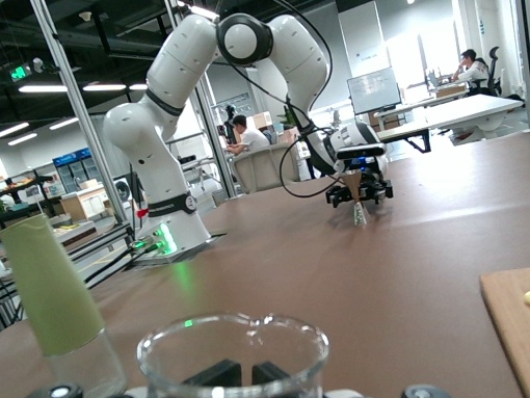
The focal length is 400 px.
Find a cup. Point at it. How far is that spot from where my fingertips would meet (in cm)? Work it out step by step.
Where the fingertips would meet: at (251, 368), depth ≈ 16.4 cm
Cup: at (235, 397), depth ≈ 10.4 cm
Forward = object depth - fingertip depth = 10.4 - 16.4 = -6.0 cm
Right of the fingertips ≈ 0.0 cm
Down from the fingertips ≈ -1.4 cm
Total distance = √(forward² + right² + down²) = √((-6.0)² + 0.0² + (-1.4)²) = 6.2 cm
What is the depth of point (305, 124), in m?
1.011
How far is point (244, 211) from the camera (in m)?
1.385
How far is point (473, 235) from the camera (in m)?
0.650
